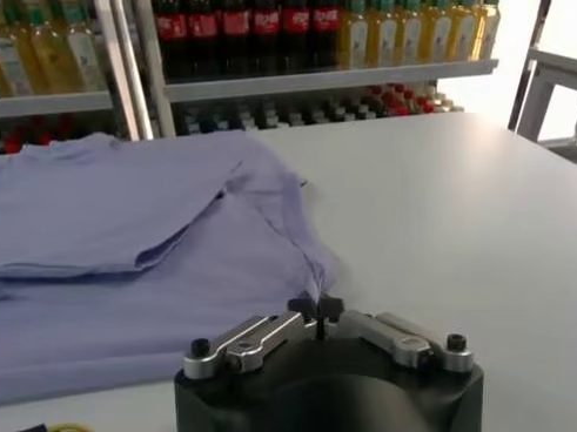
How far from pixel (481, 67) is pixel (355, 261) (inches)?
39.0 inches
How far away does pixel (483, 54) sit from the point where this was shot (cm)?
102.7 centimeters
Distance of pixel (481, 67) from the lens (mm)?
1023 millimeters
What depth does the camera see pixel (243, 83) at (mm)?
936 millimeters
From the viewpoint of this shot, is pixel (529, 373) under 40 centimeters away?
Yes
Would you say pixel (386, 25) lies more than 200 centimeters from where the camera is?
No
